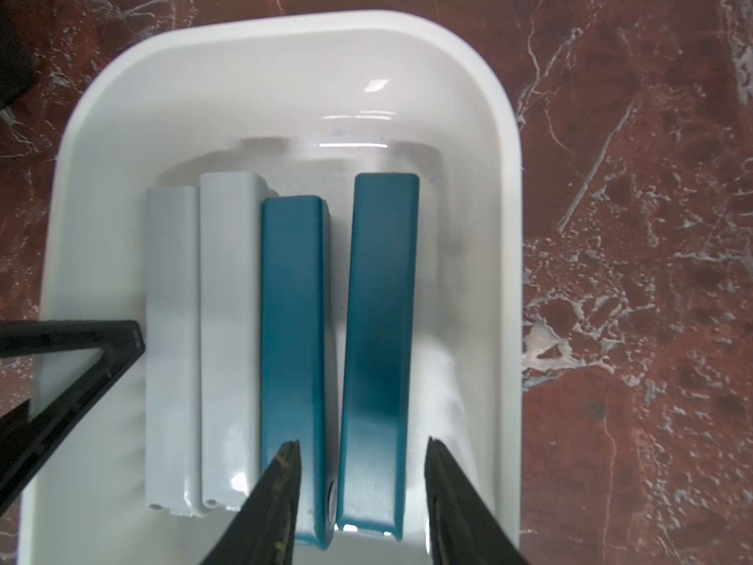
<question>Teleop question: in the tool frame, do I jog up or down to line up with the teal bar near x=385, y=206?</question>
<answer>up</answer>
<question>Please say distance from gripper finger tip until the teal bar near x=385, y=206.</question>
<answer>85mm</answer>
